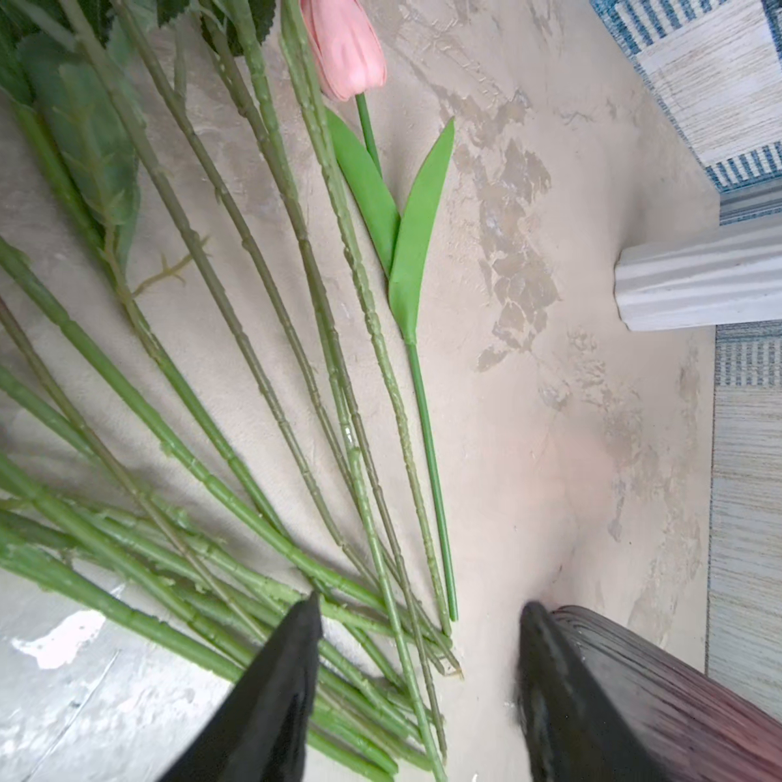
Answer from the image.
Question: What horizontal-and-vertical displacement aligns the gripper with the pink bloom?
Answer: Shift it 34 mm left and 122 mm up.

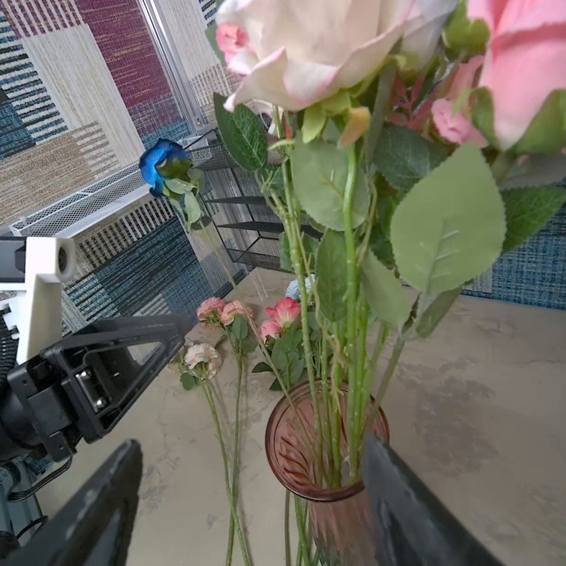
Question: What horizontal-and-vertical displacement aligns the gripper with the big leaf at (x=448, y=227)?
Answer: Shift it 87 mm right and 44 mm up.

